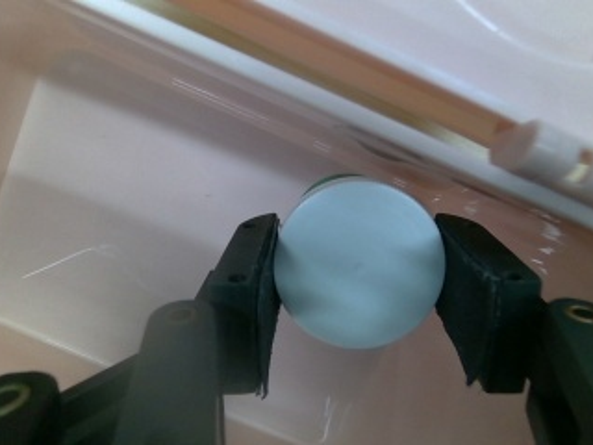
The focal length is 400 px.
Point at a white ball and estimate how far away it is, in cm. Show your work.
Pixel: (360, 262)
Edges: (278, 237), (440, 291)
Apparent size = √((440 − 278)² + (291 − 237)²) = 171 px
Physical size ≈ 3.9 cm
Distance = focal length × physical size ÷ apparent size = 400 × 3.9 ÷ 171 = 9.1 cm
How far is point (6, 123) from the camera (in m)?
0.183
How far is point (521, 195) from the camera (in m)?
0.064
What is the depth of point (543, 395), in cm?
7.0
